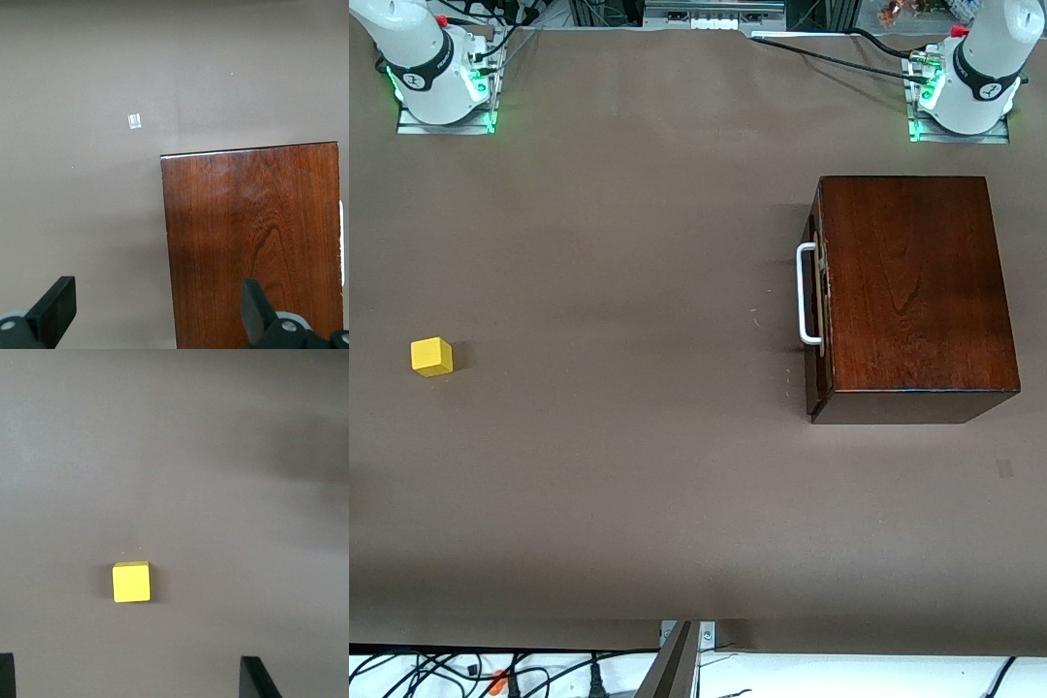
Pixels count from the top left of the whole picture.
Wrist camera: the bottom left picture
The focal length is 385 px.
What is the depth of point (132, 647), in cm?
58.2
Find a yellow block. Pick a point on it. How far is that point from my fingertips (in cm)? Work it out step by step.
Where the fingertips would meet: at (131, 665), depth ≈ 16.4 cm
Yellow block: at (131, 581), depth ≈ 52.6 cm
Ahead = object depth - fingertip depth = 52.6 - 16.4 = 36.2 cm
Right of the fingertips ≈ -2.3 cm
Down from the fingertips ≈ 1.6 cm
Total distance = √(ahead² + right² + down²) = √(36.2² + (-2.3)² + 1.6²) = 36.3 cm
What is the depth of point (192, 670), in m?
0.582
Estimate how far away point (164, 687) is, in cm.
58.3
